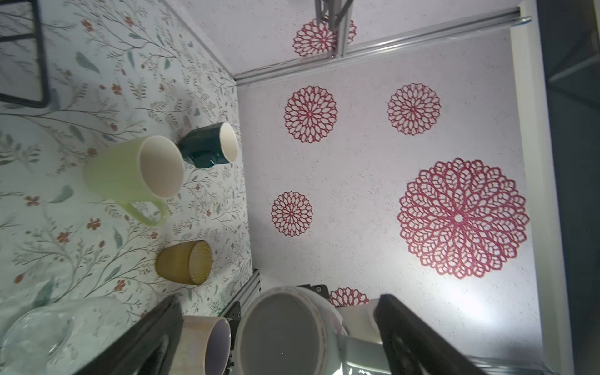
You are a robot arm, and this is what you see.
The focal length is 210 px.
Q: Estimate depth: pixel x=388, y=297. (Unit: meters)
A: 0.088
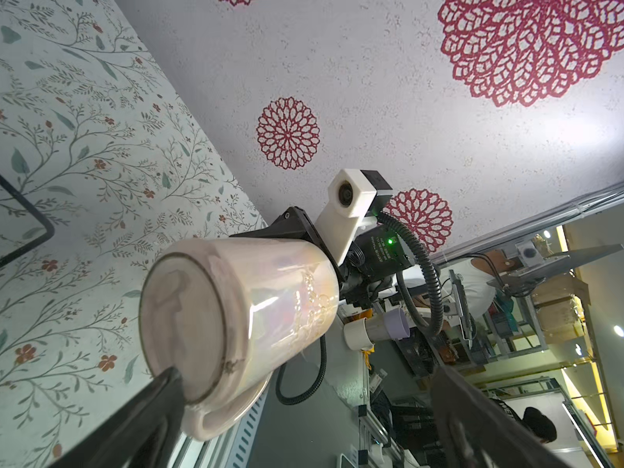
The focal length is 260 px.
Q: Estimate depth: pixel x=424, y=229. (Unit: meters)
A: 0.749
